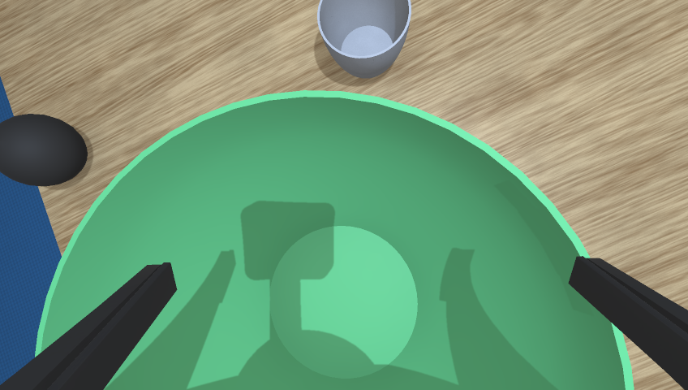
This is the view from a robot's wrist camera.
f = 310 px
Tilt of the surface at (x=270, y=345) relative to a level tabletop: 55°
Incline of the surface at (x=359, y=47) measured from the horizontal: 0°
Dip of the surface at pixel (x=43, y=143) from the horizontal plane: 51°
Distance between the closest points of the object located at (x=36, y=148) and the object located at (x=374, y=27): 20.0cm
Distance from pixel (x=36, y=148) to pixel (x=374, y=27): 25.2cm
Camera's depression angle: 82°
